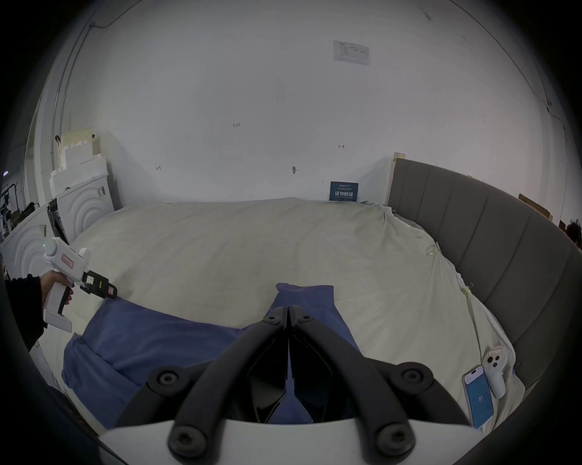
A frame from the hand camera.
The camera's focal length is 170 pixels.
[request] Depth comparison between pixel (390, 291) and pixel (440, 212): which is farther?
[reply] pixel (440, 212)
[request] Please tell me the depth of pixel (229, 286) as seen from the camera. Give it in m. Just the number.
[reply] 0.390
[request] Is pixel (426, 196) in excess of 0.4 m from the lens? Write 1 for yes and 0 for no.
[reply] 1
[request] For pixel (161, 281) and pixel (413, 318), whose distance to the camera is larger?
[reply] pixel (161, 281)
